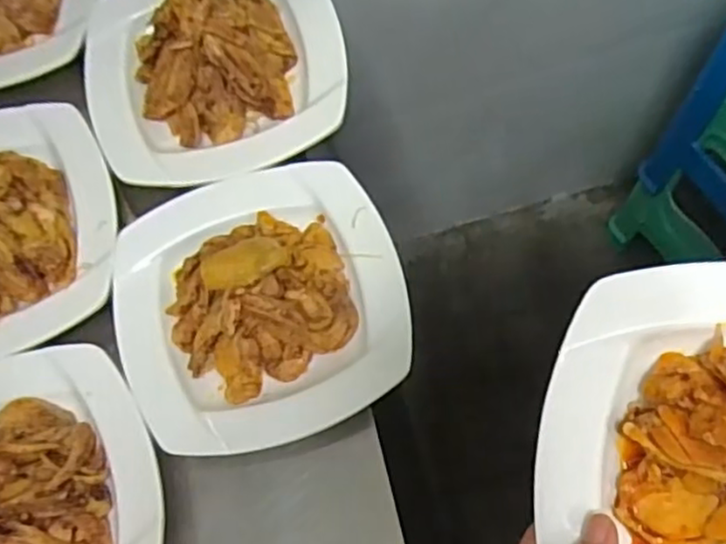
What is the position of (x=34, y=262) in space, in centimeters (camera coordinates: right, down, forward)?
(-22.7, -0.2, 53.3)

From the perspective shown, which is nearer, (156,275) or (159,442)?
(159,442)

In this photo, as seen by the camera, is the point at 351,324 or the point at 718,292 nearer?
the point at 718,292

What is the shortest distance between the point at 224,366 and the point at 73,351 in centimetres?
10.4

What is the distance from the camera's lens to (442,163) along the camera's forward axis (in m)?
1.102

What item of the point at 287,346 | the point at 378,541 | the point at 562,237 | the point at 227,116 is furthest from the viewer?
the point at 562,237

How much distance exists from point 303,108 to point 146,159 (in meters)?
0.124

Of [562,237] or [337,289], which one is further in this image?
[562,237]

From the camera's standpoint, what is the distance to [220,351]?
49.4 centimetres

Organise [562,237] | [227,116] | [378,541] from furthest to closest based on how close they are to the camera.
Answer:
[562,237] > [227,116] > [378,541]

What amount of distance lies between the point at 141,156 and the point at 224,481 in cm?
25.0

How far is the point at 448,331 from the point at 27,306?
814mm

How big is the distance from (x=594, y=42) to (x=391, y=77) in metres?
0.303

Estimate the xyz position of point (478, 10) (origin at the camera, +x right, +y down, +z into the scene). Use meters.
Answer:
(0.162, -0.347, 1.001)

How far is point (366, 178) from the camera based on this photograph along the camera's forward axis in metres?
1.058

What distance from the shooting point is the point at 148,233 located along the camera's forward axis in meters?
0.545

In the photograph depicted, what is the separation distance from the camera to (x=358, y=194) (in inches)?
20.84

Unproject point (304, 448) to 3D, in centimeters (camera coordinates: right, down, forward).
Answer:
(-4.0, 12.3, 47.8)

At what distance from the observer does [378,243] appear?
20.08 inches

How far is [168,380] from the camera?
0.496 meters

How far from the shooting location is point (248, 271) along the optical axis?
471 mm

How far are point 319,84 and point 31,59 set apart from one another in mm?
229

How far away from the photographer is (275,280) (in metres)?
0.488
